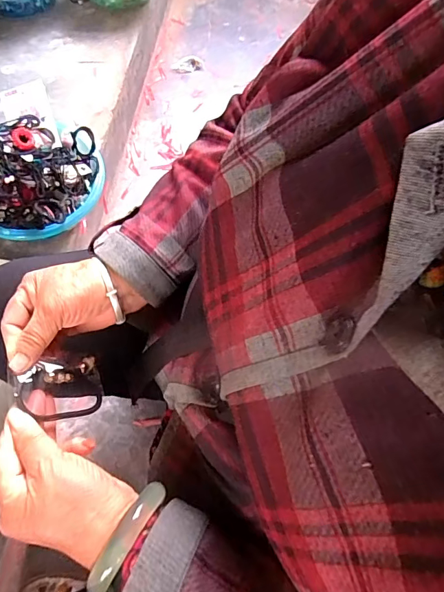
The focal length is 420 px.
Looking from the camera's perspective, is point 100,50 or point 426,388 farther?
point 100,50

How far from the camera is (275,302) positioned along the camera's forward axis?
21.6cm

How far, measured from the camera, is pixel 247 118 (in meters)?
0.241

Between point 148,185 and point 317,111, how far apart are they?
809 millimetres

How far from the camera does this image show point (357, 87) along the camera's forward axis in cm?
19.4

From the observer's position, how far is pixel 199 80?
44.75 inches

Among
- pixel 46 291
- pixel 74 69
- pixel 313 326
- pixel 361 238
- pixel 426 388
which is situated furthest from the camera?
pixel 74 69

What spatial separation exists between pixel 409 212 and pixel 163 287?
25.3 cm

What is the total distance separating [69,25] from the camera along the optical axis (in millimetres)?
860

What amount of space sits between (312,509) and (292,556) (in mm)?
33

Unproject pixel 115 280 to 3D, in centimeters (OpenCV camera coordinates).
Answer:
(-9.0, -1.5, 33.9)

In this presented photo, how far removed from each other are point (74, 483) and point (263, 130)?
0.247 meters

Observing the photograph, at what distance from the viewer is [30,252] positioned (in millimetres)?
660

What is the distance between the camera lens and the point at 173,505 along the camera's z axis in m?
0.301

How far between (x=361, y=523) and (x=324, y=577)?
0.035m

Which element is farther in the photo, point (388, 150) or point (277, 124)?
point (277, 124)

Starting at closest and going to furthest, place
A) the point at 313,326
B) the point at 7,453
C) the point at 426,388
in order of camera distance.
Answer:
1. the point at 426,388
2. the point at 313,326
3. the point at 7,453

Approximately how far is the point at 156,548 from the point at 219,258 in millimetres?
179

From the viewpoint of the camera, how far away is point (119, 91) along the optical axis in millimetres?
803

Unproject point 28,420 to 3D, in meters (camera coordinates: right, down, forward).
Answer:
(-0.146, 0.090, 0.310)

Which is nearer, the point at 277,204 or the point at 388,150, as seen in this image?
the point at 388,150

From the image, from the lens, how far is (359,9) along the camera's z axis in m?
0.201

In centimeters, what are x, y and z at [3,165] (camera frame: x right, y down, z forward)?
(-32.2, -19.4, 56.3)
